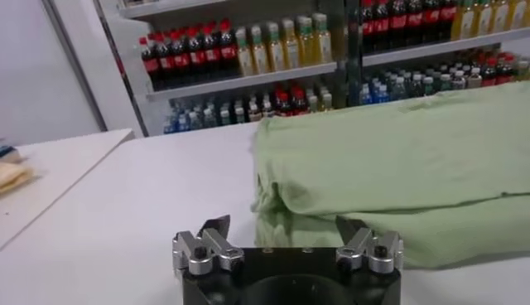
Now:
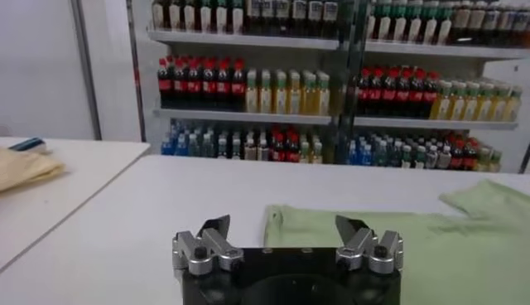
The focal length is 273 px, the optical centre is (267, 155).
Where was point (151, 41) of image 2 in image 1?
[126, 21]
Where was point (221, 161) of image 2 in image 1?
[210, 131]
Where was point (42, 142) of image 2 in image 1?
[13, 150]
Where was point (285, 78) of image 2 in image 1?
[277, 29]
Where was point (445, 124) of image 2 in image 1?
[471, 42]
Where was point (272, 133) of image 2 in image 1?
[276, 93]
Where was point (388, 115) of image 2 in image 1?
[401, 46]
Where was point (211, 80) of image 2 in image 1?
[198, 50]
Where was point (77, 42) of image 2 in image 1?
[59, 42]
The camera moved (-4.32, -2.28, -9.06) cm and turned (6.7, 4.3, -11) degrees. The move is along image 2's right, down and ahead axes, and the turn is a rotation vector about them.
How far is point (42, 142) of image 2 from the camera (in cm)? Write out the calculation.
In image 1: (13, 150)
Lens distortion: small
With the camera's turn undone = (13, 150) rotated by (-6.7, -4.3, 11) degrees = (-23, 129)
Shift in x = -23 - 42 = -65 px
Pixels from centre = -23 - 267 = -290 px
Depth = (focal length * move right - pixels from centre * move ahead) / shift = (273 * (-4.32) - (-290) * (-9.06)) / (-65) = (-1179.36 - 2627.4) / (-65) = -3806.76 / (-65) = 58.6 cm
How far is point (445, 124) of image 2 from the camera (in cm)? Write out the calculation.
In image 1: (471, 42)
Lens distortion: small
With the camera's turn undone = (471, 42) rotated by (-6.7, -4.3, 11) degrees = (448, 118)
Shift in y = 118 - 124 = -6 px, too small to triangulate
Depth by eye ~ 136.7 cm
